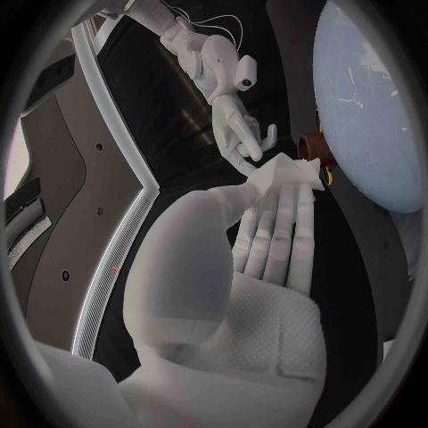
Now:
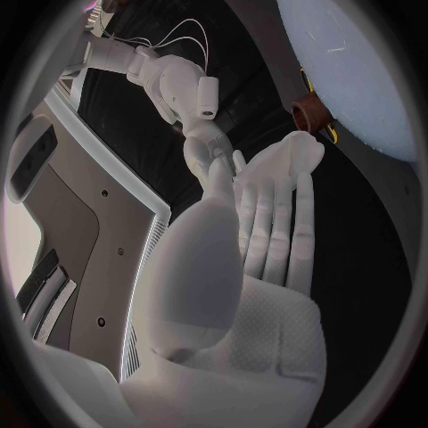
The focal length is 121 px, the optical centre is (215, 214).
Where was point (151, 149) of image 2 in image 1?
[156, 123]
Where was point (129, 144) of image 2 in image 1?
[137, 109]
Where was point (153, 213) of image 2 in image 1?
[141, 186]
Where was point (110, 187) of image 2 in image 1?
[106, 143]
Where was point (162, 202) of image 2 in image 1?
[153, 179]
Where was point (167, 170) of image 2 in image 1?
[165, 150]
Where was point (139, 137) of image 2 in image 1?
[148, 107]
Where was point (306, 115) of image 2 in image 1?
[309, 149]
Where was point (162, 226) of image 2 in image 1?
[147, 202]
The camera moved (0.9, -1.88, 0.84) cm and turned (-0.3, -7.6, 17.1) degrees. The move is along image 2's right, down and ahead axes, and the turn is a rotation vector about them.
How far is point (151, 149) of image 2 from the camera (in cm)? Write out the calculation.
In image 1: (156, 123)
Lens distortion: too large to triangulate
Depth by eye ≈ 108.6 cm
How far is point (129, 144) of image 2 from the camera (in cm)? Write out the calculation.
In image 1: (137, 109)
Lens distortion: too large to triangulate
Depth by eye ≈ 104.7 cm
